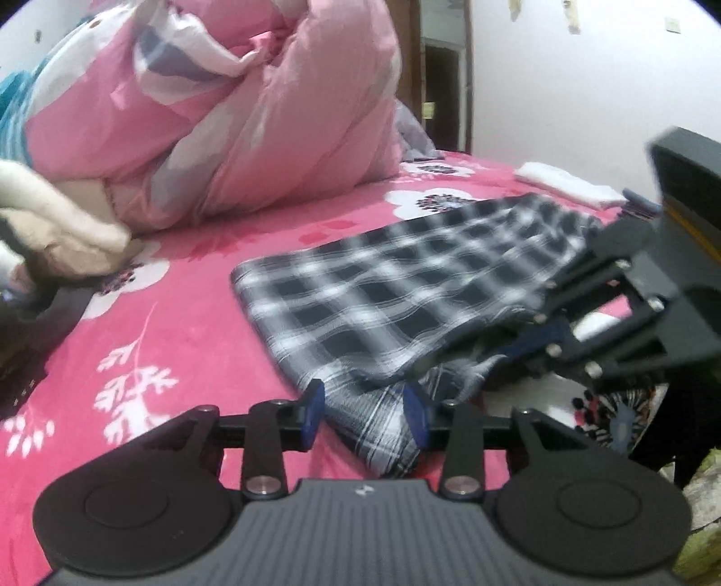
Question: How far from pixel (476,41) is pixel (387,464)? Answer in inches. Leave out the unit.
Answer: 101.3

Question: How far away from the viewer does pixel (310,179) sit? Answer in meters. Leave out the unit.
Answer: 0.563

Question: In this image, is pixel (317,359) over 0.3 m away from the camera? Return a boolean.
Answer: false

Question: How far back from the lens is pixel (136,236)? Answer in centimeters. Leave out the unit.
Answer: 50.0

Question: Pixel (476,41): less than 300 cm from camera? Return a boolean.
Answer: true

